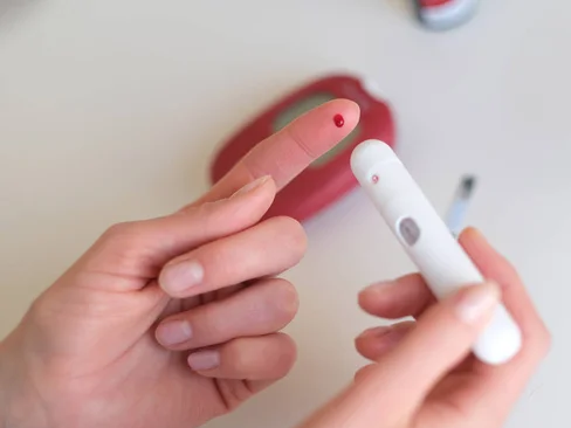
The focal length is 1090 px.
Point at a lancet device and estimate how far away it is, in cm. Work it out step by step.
Pixel: (428, 240)
Opposite edges: (360, 144), (510, 357)
Span in the image = √((510 - 360)² + (357 - 144)²) = 261 px
Real span ≈ 9.5 cm
Depth = focal length · real span / span in the image = 1090 · 9.5 / 261 = 39.7 cm
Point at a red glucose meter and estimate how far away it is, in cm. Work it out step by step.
Pixel: (330, 164)
Opposite edges: (213, 183), (382, 101)
Span in the image = √((382 - 213)² + (183 - 101)²) = 188 px
Real span ≈ 9.3 cm
Depth = focal length · real span / span in the image = 1090 · 9.3 / 188 = 53.9 cm
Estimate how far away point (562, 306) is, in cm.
49.1
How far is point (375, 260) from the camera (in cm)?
52.3
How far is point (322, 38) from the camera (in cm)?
60.2
